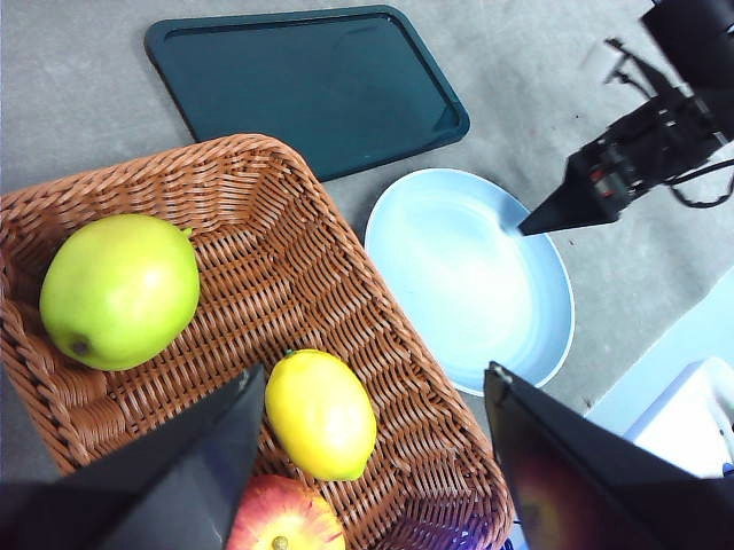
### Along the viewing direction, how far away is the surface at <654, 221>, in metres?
Depth: 0.604 m.

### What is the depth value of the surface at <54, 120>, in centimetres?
Depth: 35.3 cm.

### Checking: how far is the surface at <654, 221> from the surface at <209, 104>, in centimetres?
Just about 49.7 cm.

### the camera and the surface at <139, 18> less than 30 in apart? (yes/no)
yes

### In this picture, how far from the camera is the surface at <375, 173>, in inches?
I'd say 18.0 in.

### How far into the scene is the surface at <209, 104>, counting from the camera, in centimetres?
Maybe 40.5 cm.

